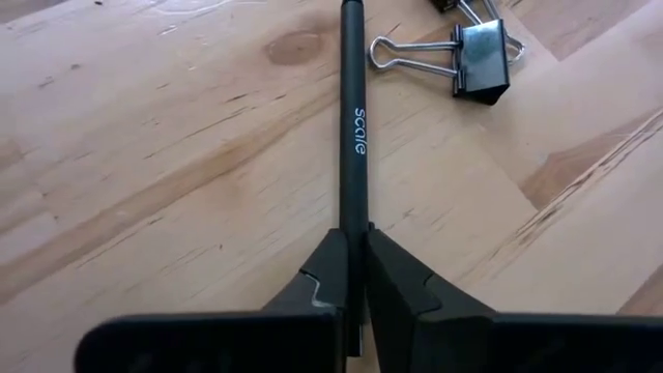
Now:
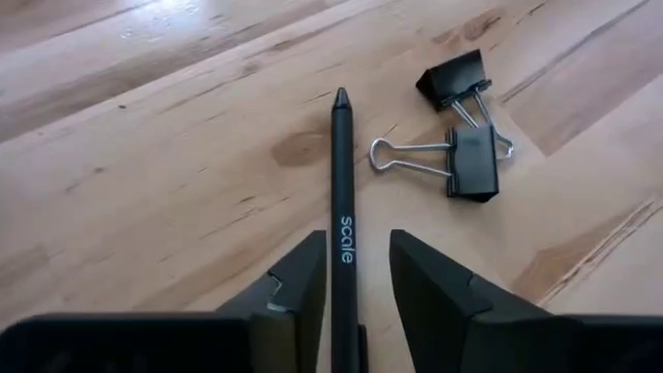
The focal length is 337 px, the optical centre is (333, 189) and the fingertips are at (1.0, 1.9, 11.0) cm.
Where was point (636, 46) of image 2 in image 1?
out of view
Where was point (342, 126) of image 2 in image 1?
[353, 19]
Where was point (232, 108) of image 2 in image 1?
[221, 6]
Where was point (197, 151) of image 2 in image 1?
[182, 49]
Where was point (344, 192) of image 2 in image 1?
[355, 83]
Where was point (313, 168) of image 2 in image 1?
[309, 67]
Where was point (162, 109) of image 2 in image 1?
[142, 6]
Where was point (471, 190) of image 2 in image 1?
[479, 87]
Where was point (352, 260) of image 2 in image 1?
[365, 153]
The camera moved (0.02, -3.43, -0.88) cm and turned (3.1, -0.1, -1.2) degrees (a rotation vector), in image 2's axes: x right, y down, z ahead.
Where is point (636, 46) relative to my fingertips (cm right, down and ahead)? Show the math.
Match in image 1: out of view, so can't triangulate
Depth ≈ 21.2 cm
Right of the camera ≈ 19.3 cm
Down from the camera ≈ -9.1 cm
Offset = (right, down, depth) - fingertips = (19.3, -9.1, 21.2) - (1.0, 1.9, 11.0) = (18.3, -11.0, 10.2) cm
Would the fingertips close on that exact spot? no
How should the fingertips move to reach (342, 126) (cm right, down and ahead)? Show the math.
Match in image 1: (353, 19)
Lens distortion: small
With the camera's turn undone = (353, 19) rotated by (-3.1, 0.1, 1.2) degrees = (356, 42)
Shift in y = 42 - 126 = -84 px
Pixels from centre = 42 - 189 = -147 px
Depth = (focal length · move down - pixels from centre · move ahead) / shift = (337 · (-3.43) - (-147) · (-0.88)) / (-84) = (-1155.91 - 129.36) / (-84) = -1285.27 / (-84) = 15.3 cm
Right of the camera = (x - centre x) · depth / focal length = (342 - 333) · 15.3 / 337 = 0.4 cm
Down from the camera = (y - centre y) · depth / focal length = (126 - 189) · 15.3 / 337 = -2.9 cm
Offset = (right, down, depth) - fingertips = (0.4, -2.9, 15.3) - (1.0, 1.9, 11.0) = (-0.6, -4.8, 4.3) cm
Would the fingertips close on that exact spot? no
